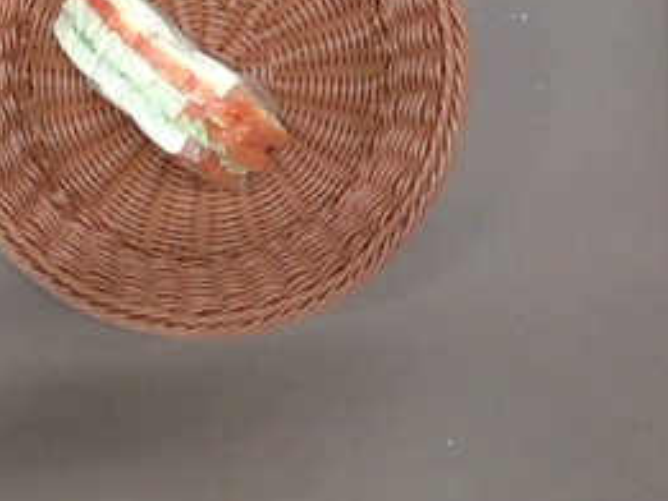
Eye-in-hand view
Q: If the left arm grips the basket at x=6, y=149 across its width and the right arm grips the sandwich the same way, which arm's gripper is open narrower, right arm or left arm?
A: right arm
Q: To bring the basket at x=6, y=149 to the middle of the view, should the viewport pan left or right?
A: left
